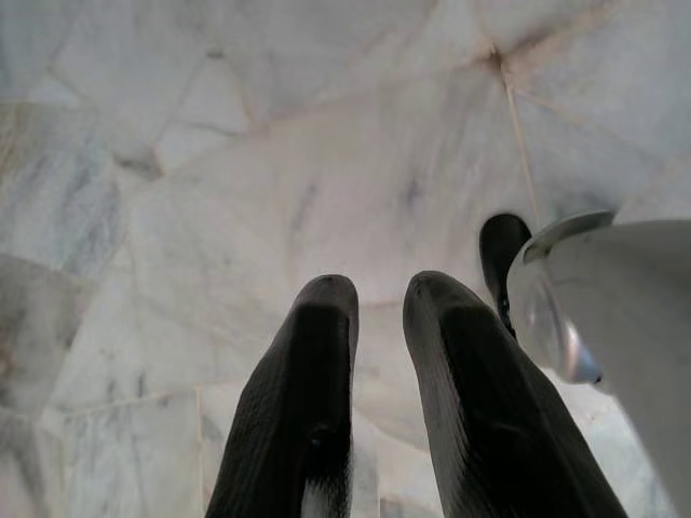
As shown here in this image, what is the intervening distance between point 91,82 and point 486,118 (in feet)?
2.50

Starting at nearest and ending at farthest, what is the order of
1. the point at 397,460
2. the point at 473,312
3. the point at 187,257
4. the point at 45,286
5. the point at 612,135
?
the point at 473,312
the point at 612,135
the point at 397,460
the point at 187,257
the point at 45,286

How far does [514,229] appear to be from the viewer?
23.61 inches

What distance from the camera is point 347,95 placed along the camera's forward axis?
0.68 metres

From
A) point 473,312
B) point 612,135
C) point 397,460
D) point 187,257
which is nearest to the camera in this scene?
point 473,312

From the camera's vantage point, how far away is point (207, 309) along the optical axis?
0.78 metres

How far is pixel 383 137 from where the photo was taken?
666 millimetres

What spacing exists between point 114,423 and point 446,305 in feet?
3.12

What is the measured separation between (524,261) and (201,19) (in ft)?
2.46

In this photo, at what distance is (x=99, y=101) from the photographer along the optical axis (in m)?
0.85

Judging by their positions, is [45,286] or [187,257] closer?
[187,257]

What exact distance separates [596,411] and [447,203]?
349mm

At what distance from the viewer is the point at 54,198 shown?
0.89 meters

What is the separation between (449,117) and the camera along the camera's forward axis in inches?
25.06

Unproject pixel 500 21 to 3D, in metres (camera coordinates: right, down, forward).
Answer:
(0.213, -0.339, 0.614)

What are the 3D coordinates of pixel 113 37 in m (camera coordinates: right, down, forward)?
(-0.459, -0.436, 0.847)

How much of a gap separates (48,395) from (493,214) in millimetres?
933

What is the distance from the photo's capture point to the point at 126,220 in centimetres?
82.9

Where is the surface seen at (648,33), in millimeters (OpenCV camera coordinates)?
(386, -293, 563)

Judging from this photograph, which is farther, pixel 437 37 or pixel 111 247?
pixel 111 247

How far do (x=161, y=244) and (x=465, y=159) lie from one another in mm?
554

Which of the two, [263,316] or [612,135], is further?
[263,316]

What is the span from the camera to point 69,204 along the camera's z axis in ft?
2.87
